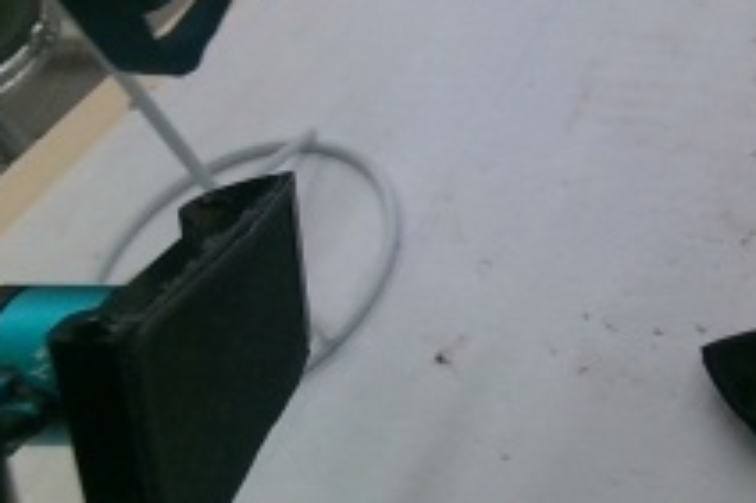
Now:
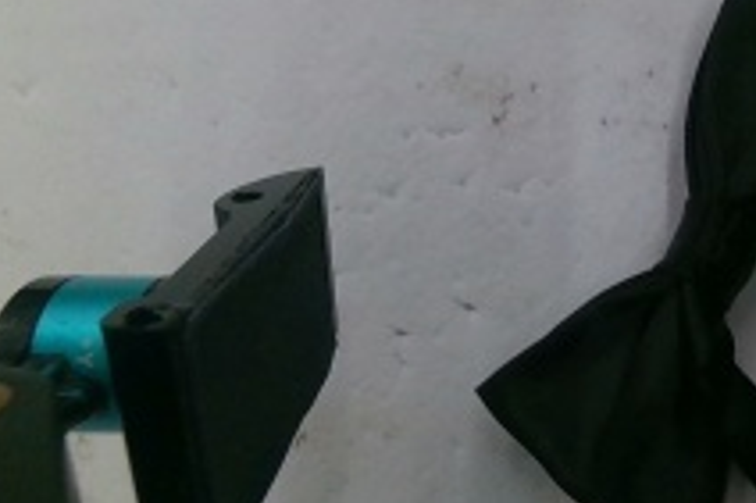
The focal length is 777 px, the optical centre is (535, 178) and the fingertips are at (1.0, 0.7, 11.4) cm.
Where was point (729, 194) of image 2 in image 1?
out of view
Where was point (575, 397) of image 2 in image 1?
[752, 379]
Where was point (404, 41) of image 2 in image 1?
[701, 193]
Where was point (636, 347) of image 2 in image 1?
out of view
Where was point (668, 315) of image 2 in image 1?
out of view
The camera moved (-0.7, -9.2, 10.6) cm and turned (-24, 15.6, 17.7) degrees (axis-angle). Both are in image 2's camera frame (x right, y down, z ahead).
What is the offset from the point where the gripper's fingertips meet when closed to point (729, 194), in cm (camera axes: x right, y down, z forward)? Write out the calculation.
Match in image 1: out of view, so can't triangulate
Estimated depth ≈ 13.7 cm
Right of the camera = (x - centre x) · depth / focal length = (729 - 535) · 13.7 / 777 = 3.4 cm
Down from the camera = (y - centre y) · depth / focal length = (194 - 178) · 13.7 / 777 = 0.3 cm
Offset = (right, down, depth) - fingertips = (3.4, 0.3, 13.7) - (1.0, 0.7, 11.4) = (2.4, -0.4, 2.3) cm
Is that point where the fingertips would close? no
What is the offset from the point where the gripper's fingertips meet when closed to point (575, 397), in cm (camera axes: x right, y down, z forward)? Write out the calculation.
Match in image 1: (752, 379)
Lens distortion: small
With the camera's turn undone = (752, 379) rotated by (24, -15.6, -17.7) degrees = (533, 10)
Shift in y = 10 - 397 = -387 px
Pixels from centre = 10 - 178 = -168 px
Depth = (focal length · move down - pixels from centre · move ahead) / shift = (777 · (-9.2) - (-168) · 10.6) / (-387) = (-7148.4 - (-1780.8)) / (-387) = -5367.6 / (-387) = 13.9 cm
Right of the camera = (x - centre x) · depth / focal length = (575 - 535) · 13.9 / 777 = 0.7 cm
Down from the camera = (y - centre y) · depth / focal length = (397 - 178) · 13.9 / 777 = 3.9 cm
Offset = (right, down, depth) - fingertips = (0.7, 3.9, 13.9) - (1.0, 0.7, 11.4) = (-0.3, 3.2, 2.5) cm
Is that point where the fingertips would close? no
